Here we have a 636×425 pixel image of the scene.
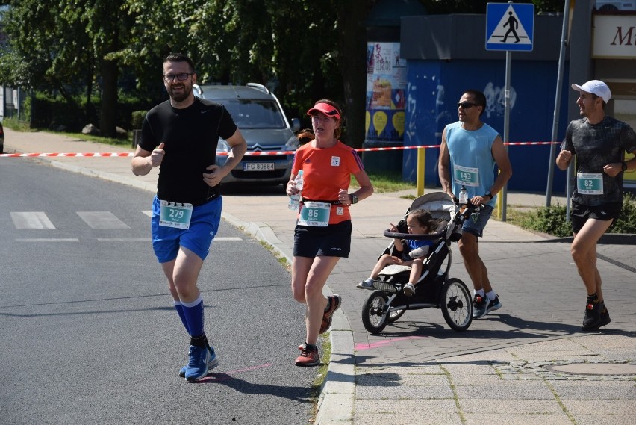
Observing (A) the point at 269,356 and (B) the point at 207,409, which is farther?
(A) the point at 269,356

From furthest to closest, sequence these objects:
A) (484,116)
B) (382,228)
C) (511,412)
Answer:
1. (484,116)
2. (382,228)
3. (511,412)

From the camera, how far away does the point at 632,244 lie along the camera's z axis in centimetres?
2513

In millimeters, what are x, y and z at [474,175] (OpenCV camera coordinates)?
(1201, -281, 15920)

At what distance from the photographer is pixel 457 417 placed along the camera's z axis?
10.2 m

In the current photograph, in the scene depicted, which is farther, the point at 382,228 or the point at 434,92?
the point at 434,92

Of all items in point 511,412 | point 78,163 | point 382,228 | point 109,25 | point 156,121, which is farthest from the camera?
point 109,25

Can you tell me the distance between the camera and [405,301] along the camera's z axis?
15.2 metres

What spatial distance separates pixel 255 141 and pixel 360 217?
803 cm

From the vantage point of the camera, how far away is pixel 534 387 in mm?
11255

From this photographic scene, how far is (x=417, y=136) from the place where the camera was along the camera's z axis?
38740 millimetres

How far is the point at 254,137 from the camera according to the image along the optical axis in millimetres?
37069

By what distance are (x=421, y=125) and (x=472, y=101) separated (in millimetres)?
22776

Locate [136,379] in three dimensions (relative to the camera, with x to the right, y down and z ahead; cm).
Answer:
(-108, 99, 1227)

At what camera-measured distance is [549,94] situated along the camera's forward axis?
120 feet

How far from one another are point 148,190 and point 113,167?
8349 mm

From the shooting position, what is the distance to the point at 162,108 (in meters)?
12.5

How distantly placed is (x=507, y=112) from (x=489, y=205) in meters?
12.8

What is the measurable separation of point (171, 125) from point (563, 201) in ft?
72.4

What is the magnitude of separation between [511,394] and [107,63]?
64.6m

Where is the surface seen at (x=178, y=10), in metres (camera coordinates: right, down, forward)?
(-3.33, -4.81, 49.26)

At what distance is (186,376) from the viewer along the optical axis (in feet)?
40.3

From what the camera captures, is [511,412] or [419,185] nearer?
[511,412]
